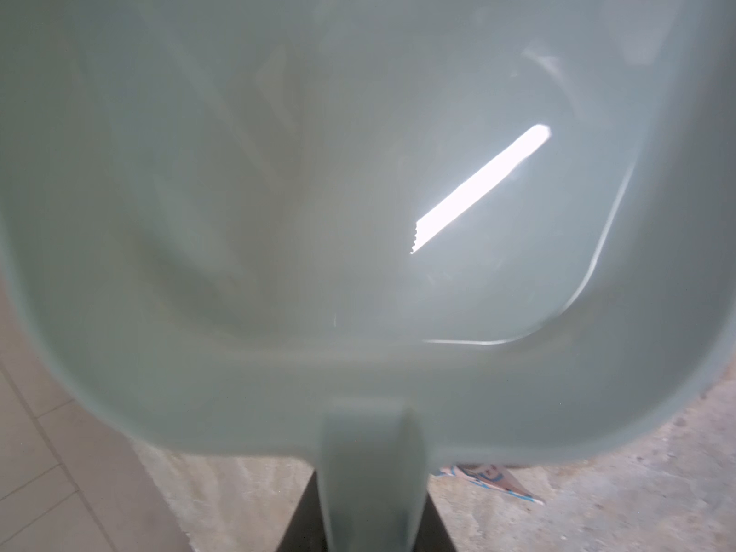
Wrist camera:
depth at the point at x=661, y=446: 16.4cm
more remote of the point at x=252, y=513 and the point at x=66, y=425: The point at x=66, y=425
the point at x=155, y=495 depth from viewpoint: 35.6cm
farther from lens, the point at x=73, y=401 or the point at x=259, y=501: The point at x=73, y=401
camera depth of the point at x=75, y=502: 33.9cm
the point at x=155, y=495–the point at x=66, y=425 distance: 14.0cm
